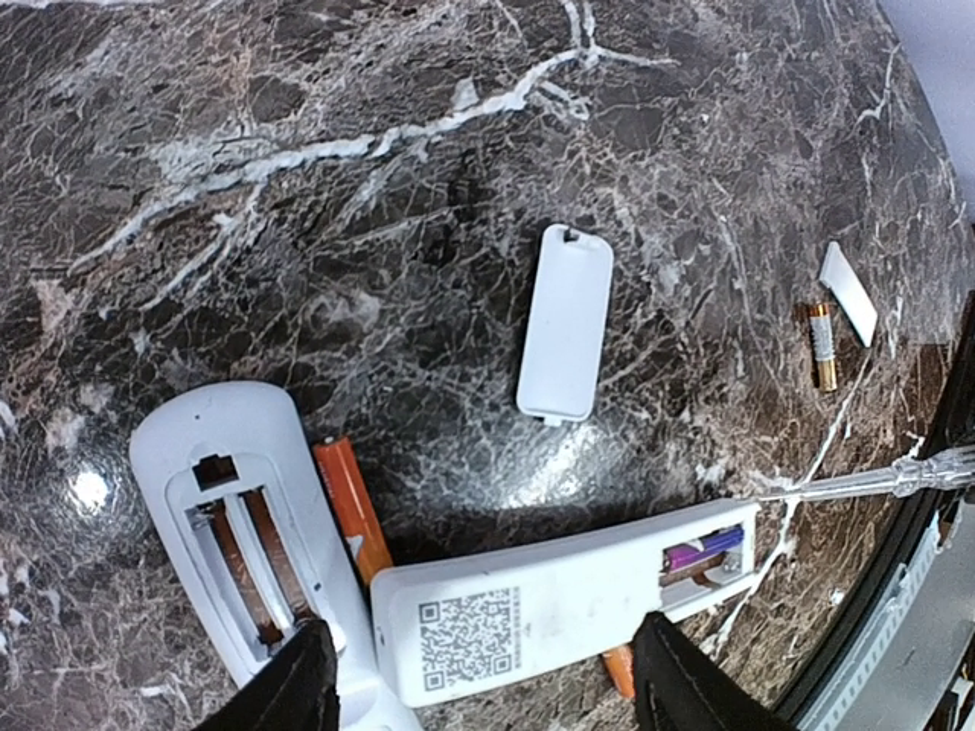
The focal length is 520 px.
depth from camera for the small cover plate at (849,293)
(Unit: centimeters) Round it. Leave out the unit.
23
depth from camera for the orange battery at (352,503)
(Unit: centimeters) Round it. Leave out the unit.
13
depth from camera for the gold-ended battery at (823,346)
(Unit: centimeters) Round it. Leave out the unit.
21
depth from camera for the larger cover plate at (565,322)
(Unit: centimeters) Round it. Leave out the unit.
16
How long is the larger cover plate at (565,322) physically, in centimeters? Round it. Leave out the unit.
6
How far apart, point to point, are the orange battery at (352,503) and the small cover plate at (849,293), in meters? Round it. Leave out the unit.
0.26
